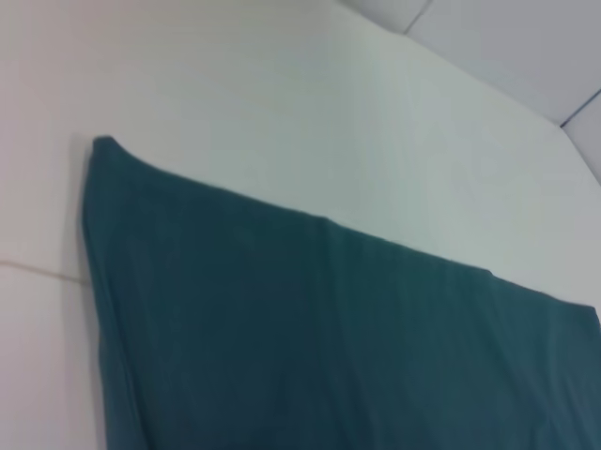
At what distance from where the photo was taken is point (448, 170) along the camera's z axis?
653 mm

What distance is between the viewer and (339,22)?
757 millimetres

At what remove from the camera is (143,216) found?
34.9 cm

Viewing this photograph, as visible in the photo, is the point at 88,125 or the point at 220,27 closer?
the point at 88,125

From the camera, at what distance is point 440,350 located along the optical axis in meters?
0.431

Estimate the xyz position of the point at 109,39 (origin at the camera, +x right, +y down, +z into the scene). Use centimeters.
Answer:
(-14.4, -14.8, 45.0)

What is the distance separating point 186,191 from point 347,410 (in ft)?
0.573

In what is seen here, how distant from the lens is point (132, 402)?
274 mm

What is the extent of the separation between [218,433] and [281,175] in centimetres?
23.0

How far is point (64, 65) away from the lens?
402mm

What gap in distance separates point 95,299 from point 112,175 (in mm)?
91

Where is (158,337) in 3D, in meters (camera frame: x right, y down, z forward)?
(-0.072, 0.058, 0.303)

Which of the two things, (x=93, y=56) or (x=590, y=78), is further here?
(x=590, y=78)

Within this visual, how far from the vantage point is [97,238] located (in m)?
0.320

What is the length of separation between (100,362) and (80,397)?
2.0 centimetres

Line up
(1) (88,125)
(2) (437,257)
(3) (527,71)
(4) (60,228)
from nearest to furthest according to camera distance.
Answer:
(4) (60,228) < (1) (88,125) < (2) (437,257) < (3) (527,71)

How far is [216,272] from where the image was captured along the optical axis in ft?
1.162

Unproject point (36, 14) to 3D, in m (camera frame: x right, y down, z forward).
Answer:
(-0.188, -0.156, 0.420)

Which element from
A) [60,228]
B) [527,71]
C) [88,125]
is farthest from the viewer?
[527,71]

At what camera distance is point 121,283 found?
311 mm

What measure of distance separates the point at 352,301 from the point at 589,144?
780mm

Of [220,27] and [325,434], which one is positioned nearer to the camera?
[325,434]

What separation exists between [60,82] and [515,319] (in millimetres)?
414
